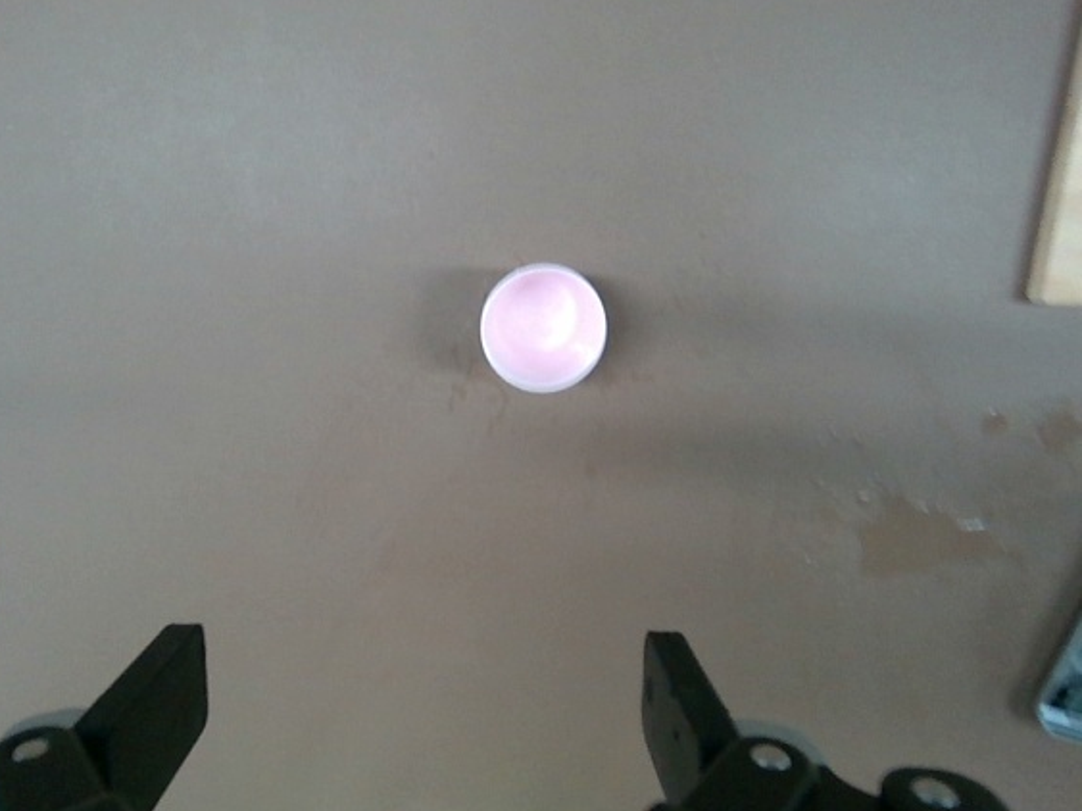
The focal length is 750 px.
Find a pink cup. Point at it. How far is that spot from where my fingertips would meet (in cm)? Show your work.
Where the fingertips would meet: pixel (426, 672), depth ≈ 16.4 cm
Pink cup: pixel (541, 323), depth ≈ 51.4 cm
Ahead = object depth − fingertip depth = 51.4 − 16.4 = 35.0 cm
Right of the fingertips ≈ 5.7 cm
Down from the fingertips ≈ -10.8 cm
Distance = √(ahead² + right² + down²) = √(35.0² + 5.7² + (-10.8)²) = 37.1 cm
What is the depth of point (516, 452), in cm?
56.2
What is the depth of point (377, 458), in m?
0.57
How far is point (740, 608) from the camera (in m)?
0.58
